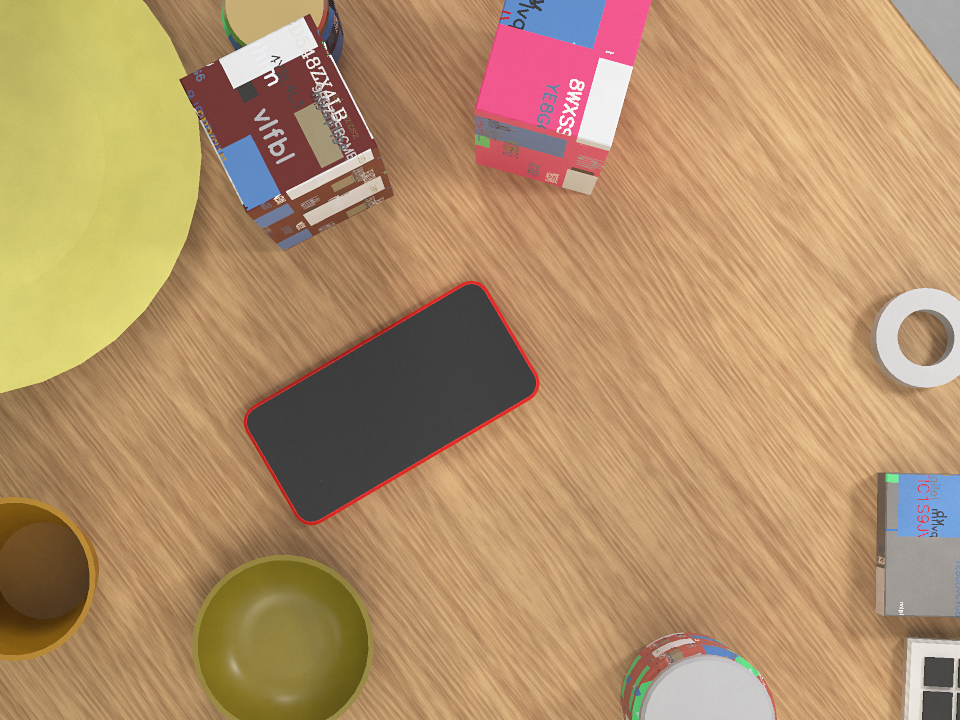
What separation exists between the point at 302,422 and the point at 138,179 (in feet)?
0.544

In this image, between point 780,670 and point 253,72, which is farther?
point 780,670

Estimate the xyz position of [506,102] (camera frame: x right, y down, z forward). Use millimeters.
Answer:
(13, -124, 1080)

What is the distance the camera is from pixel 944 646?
125.8 centimetres

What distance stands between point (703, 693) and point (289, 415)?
0.288 meters

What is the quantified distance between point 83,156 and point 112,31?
73mm

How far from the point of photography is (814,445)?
1.276 meters

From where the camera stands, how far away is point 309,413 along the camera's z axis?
1.269 meters

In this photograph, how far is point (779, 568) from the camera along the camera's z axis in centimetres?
127.4

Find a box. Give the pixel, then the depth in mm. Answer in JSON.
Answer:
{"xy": [289, 134], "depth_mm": 1077}

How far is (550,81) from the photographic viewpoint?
108.0 centimetres

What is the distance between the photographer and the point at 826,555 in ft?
4.179

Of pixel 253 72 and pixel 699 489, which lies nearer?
pixel 253 72

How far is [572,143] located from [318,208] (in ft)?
0.506

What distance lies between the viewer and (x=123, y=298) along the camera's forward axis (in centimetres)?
126.3

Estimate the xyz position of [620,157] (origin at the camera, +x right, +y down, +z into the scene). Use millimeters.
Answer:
(80, -115, 1283)

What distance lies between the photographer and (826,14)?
4.221 feet
